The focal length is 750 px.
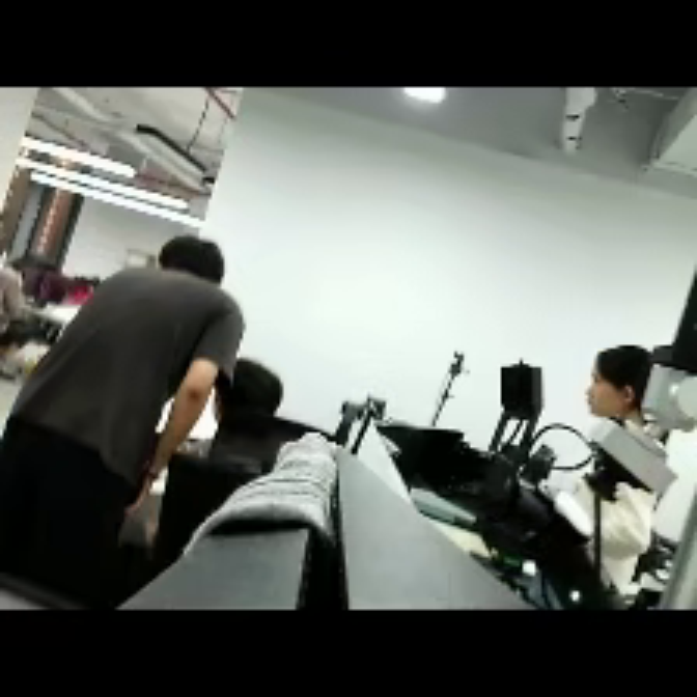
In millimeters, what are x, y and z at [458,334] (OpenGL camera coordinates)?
(689, 135, -3839)

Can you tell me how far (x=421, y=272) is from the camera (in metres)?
3.906

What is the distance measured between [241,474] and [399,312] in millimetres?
2160

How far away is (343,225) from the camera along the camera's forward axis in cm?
399.0

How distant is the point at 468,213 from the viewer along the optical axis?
12.846 ft

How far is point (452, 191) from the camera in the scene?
12.926 feet

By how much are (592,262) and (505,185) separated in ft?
1.978

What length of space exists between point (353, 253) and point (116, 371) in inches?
100.09

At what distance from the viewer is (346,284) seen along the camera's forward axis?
3945 mm

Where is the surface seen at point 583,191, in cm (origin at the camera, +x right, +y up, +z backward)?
(133.3, 87.5, -385.0)

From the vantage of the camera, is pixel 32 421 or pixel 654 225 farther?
pixel 654 225

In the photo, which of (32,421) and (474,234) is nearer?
(32,421)

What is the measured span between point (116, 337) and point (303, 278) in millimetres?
2451

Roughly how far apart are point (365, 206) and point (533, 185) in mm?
880

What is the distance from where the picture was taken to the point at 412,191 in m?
3.967

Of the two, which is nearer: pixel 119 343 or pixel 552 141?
pixel 119 343

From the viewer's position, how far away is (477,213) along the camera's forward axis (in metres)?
3.910

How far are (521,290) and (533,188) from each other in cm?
55.0

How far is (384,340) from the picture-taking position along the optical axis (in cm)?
388.0

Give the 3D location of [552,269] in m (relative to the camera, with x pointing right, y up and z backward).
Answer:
(1.165, 0.470, -3.826)

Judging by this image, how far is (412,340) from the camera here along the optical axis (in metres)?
3.863
